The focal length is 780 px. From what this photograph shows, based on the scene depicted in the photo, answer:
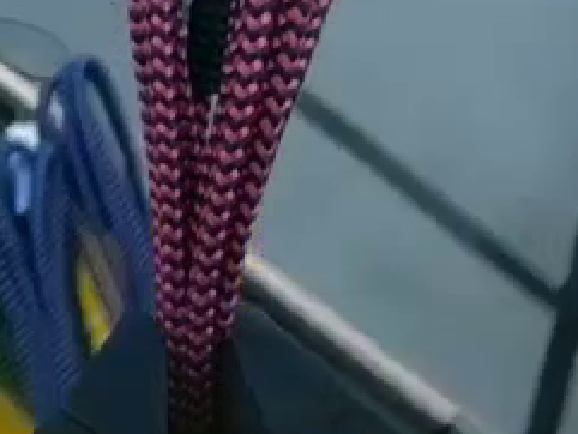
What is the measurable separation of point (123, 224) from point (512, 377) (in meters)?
1.490

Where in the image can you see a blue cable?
[39, 231]

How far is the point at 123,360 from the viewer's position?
0.085m

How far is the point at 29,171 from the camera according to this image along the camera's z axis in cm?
18.6

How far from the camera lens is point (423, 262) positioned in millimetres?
1601

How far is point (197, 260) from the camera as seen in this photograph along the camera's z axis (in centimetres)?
9.2

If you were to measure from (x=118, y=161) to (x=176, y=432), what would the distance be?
4.71 inches

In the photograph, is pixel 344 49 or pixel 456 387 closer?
pixel 456 387

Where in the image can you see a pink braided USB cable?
(236, 61)

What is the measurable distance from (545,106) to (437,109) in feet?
1.109

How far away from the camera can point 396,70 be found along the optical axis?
181.1 cm

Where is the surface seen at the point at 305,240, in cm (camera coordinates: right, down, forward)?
(2.4, 4.4, 147.7)

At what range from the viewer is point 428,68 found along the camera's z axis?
186.3 centimetres

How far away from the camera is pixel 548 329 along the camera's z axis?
5.549 ft

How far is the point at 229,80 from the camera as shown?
89 millimetres

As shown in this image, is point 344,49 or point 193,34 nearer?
point 193,34

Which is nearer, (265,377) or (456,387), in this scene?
(265,377)

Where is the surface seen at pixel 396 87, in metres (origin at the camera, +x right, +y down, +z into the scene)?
(0.222, -0.281, 1.783)

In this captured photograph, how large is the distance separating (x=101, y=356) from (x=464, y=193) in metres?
1.700
